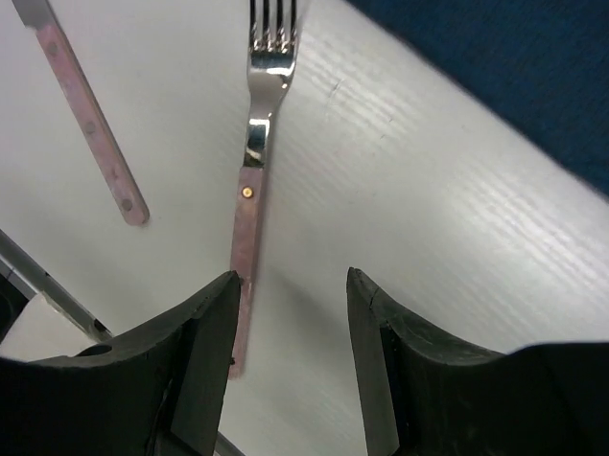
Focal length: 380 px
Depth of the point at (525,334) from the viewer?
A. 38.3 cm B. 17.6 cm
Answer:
B
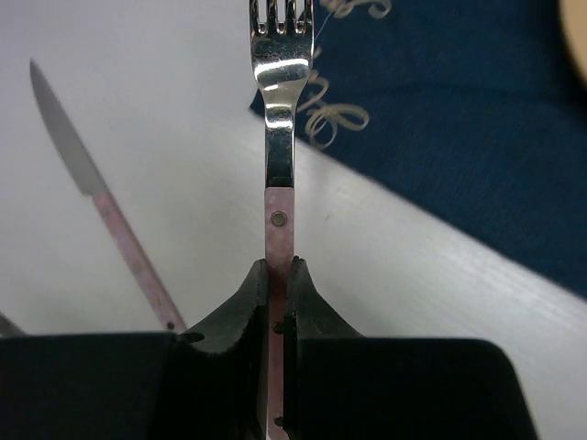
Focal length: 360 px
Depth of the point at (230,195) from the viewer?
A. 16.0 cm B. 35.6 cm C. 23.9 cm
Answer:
C
